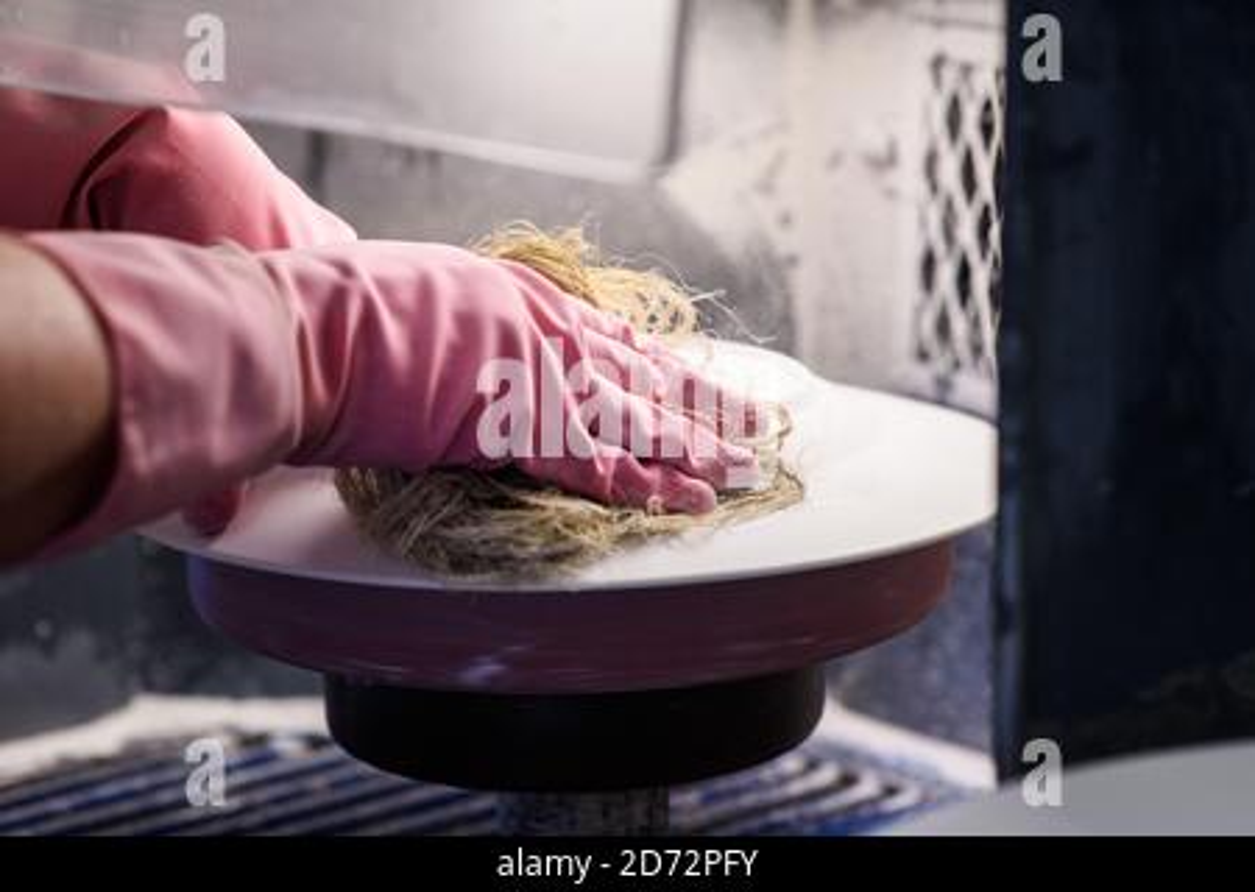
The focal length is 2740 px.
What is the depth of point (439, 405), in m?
0.92
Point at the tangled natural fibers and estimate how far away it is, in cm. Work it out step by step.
Pixel: (525, 503)
Edge pixels: (408, 558), (693, 330)
Span in the image = sqrt((693 - 408)^2 + (558 - 330)^2) = 365 px
Physical span ≈ 12.6 cm
Distance from the camera = focal length * physical span / span in the image = 2740 * 12.6 / 365 = 94.6 cm
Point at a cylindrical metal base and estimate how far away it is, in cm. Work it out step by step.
Pixel: (575, 734)
Edge pixels: (336, 734), (815, 723)
Span in the image = sqrt((815 - 336)^2 + (734 - 723)^2) = 479 px
Physical span ≈ 17.3 cm
Distance from the camera = focal length * physical span / span in the image = 2740 * 17.3 / 479 = 99.0 cm
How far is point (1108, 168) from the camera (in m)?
1.01
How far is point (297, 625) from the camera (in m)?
0.95
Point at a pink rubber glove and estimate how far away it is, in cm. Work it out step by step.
Pixel: (355, 369)
Edge pixels: (26, 241), (729, 402)
Span in the image = sqrt((729 - 26)^2 + (402 - 241)^2) = 721 px
Physical span ≈ 23.4 cm
Distance from the camera = focal length * physical span / span in the image = 2740 * 23.4 / 721 = 88.9 cm
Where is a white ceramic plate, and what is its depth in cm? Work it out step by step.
Pixel: (829, 528)
Edge pixels: (151, 536), (988, 461)
Span in the image = sqrt((988 - 151)^2 + (536 - 461)^2) = 840 px
Physical span ≈ 30.4 cm
Distance from the camera = focal length * physical span / span in the image = 2740 * 30.4 / 840 = 99.2 cm
